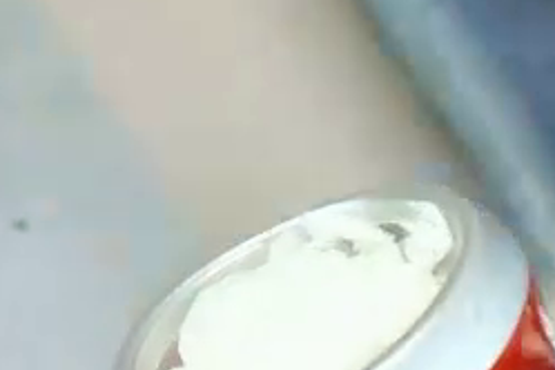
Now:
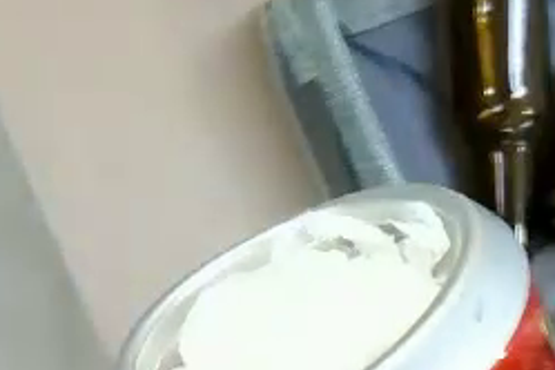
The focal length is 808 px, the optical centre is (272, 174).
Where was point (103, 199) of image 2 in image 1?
[200, 138]
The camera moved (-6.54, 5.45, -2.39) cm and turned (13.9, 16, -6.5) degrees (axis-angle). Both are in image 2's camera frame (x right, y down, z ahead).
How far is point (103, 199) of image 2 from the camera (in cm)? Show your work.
In image 1: (200, 138)
Lens distortion: small
With the camera's turn undone = (200, 138) rotated by (-13.9, -16, 6.5) degrees = (-51, 319)
Shift in x = -51 - 103 = -154 px
Pixels from centre = -51 - 272 = -323 px
Depth = (focal length · move right - pixels from centre · move ahead) / shift = (808 · (-6.54) - (-323) · (-2.39)) / (-154) = (-5284.32 - 771.97) / (-154) = -6056.29 / (-154) = 39.3 cm
